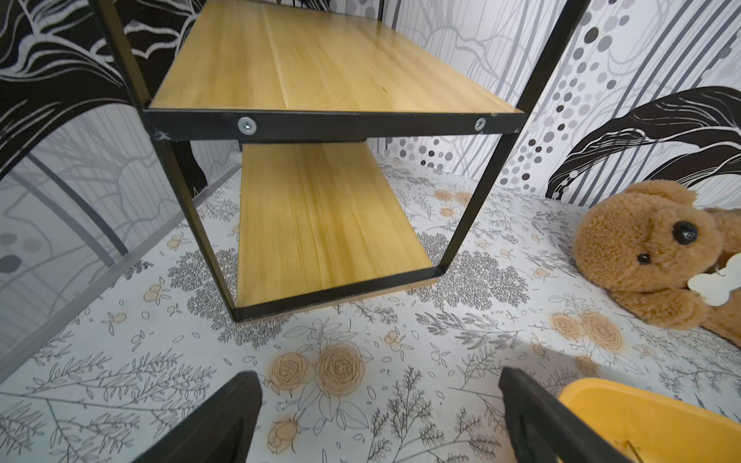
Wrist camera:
remaining fingertip advance to the box at pixel <642, 417>, in centimeters? Return JSON.
=> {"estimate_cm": 4.3}
Please say if the box at pixel <642, 417> is on the left or right of the tool. Return JSON.
=> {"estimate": "right"}
In the camera on the hand, the box at pixel <642, 417> is how much up or down from the gripper center line, in centimeters? Return JSON. Positive means up.
=> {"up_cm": -9.8}
